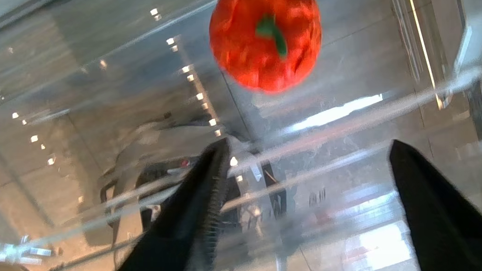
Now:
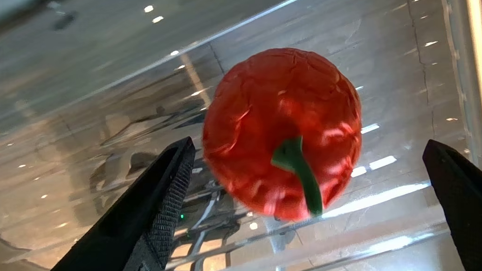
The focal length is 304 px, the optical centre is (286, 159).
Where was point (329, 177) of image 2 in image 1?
[294, 47]
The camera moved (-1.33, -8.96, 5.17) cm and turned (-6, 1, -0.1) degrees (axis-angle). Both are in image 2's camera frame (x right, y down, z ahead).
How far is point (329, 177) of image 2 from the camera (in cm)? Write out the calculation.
Same point in image 1: (294, 47)
Lens distortion: small
Without the rotation = (294, 47) rotated by (6, -1, 0.1) degrees = (289, 9)
Disparity in y = 9 - 177 = -168 px
Pixels from centre = 9 - 159 = -150 px
Depth = (focal length * move down - pixels from centre * move ahead) / disparity = (304 * (-8.96) - (-150) * 5.17) / (-168) = (-2723.84 - (-775.5)) / (-168) = -1948.34 / (-168) = 11.6 cm
